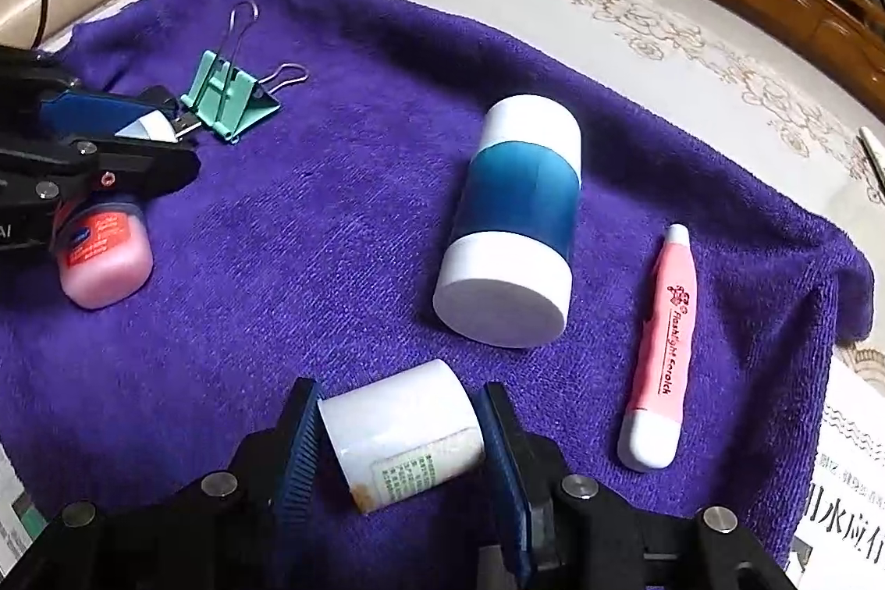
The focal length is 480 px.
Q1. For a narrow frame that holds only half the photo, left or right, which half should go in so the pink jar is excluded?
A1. right

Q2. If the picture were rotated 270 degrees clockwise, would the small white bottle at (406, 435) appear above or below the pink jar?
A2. above

